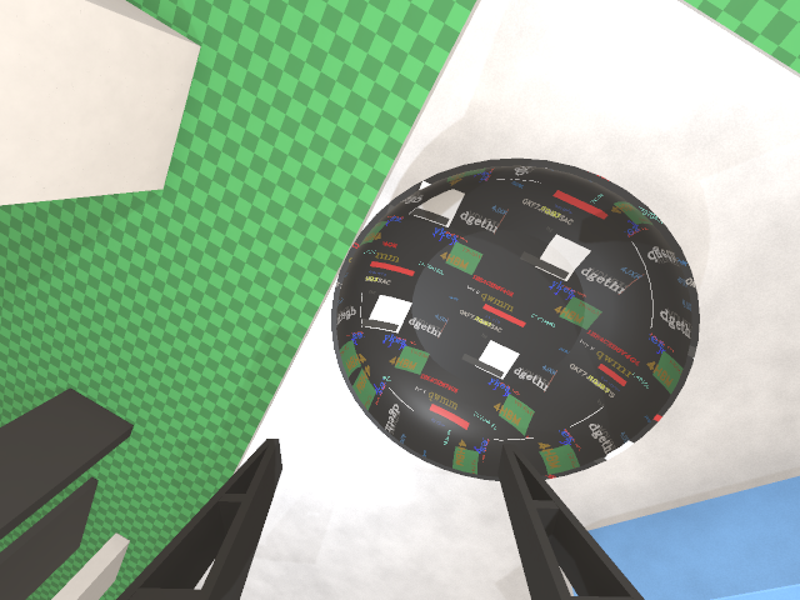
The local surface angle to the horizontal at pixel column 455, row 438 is 58 degrees.
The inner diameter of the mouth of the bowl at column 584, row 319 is 15.4 cm.
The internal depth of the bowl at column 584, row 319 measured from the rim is 3.8 cm.
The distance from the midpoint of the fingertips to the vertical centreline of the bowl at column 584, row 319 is 3.5 cm.
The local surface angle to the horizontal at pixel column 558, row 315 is 0 degrees.
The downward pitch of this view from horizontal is 67 degrees.
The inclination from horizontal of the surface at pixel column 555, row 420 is 43 degrees.
